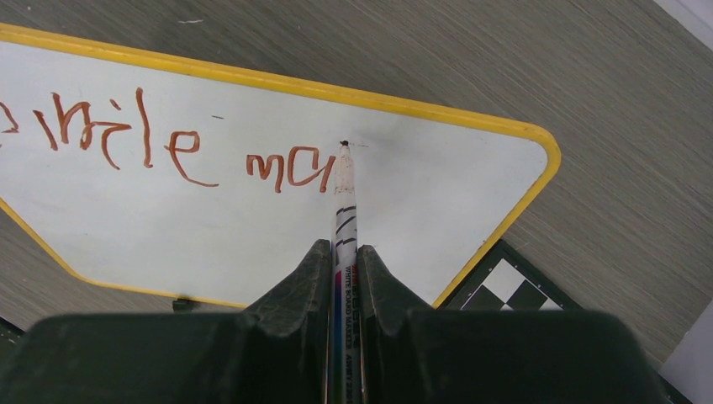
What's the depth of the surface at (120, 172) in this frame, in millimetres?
222

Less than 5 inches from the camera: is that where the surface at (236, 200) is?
No.

